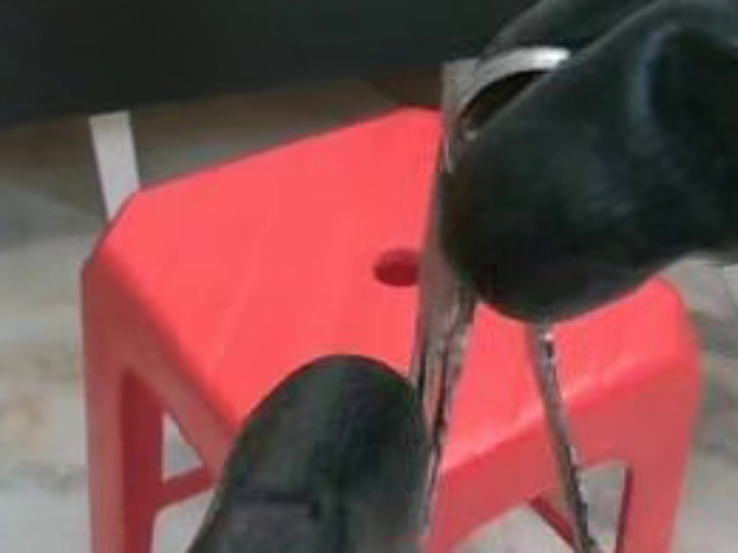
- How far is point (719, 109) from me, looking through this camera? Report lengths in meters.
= 0.094
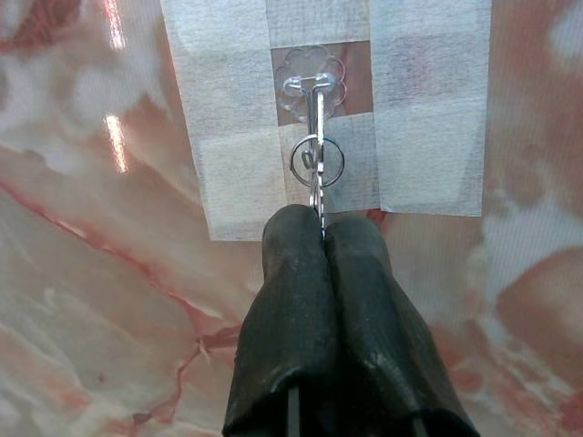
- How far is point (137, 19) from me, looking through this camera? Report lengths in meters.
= 0.119
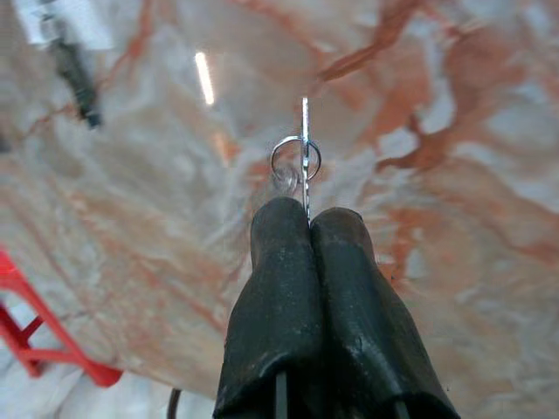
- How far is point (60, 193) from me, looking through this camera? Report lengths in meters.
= 0.461
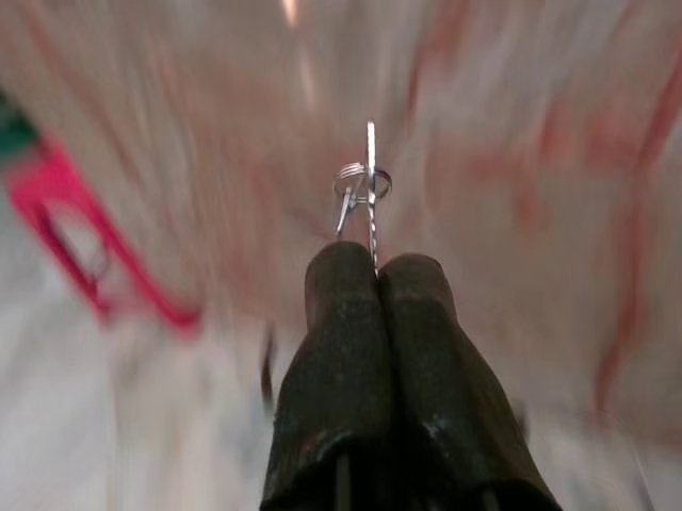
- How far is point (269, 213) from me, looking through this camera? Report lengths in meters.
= 0.473
